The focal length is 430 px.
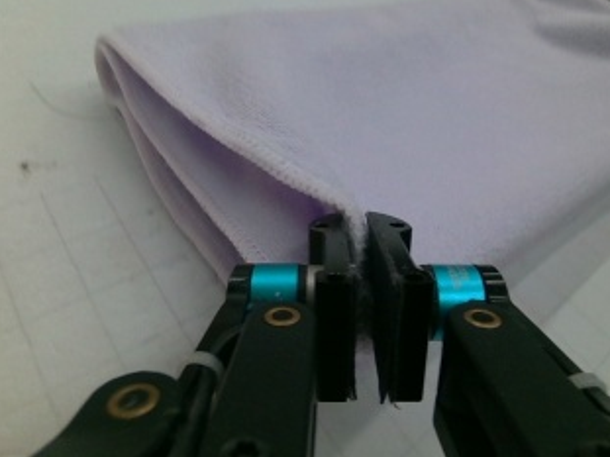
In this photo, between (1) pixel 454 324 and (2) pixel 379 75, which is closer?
(1) pixel 454 324

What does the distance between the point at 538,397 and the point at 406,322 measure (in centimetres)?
2.8

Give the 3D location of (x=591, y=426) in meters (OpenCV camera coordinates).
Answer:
(0.034, 0.023, 0.049)

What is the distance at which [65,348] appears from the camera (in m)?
0.126

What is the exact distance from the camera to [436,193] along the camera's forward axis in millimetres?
183

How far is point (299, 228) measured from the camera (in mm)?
125

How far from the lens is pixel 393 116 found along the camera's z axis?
210mm

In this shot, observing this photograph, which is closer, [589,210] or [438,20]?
[589,210]

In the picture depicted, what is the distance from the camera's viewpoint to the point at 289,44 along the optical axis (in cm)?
20.7

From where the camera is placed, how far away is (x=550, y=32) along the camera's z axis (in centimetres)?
29.0

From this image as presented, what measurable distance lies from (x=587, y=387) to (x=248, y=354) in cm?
4.9

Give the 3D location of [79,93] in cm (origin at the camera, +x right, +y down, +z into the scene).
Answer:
(-10.3, -6.2, 19.5)

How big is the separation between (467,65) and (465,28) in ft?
0.122

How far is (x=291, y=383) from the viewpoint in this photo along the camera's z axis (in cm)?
5.6

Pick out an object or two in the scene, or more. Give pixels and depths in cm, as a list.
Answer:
- cloth (448, 112): 22.1 cm

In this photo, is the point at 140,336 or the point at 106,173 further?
the point at 106,173

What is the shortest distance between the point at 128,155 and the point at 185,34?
2.24 inches

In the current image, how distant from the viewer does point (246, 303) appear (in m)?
0.081
